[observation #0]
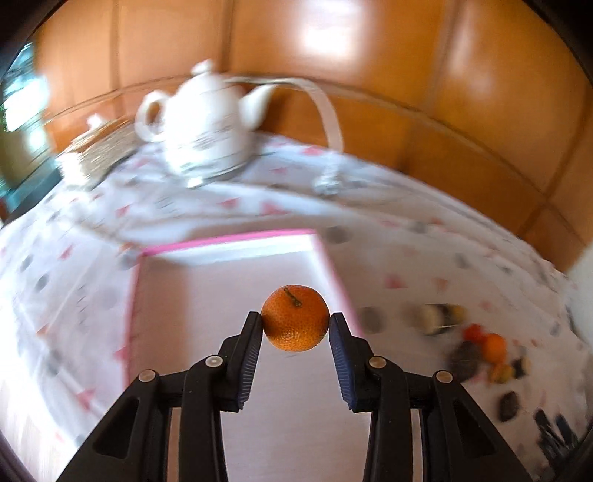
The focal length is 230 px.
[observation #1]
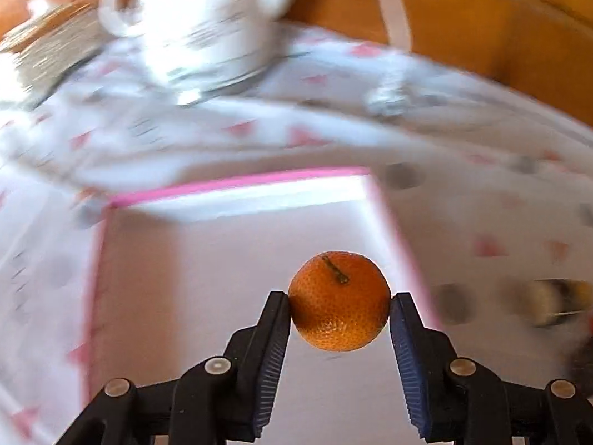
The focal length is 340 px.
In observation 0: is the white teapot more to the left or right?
left
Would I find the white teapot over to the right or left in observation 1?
left
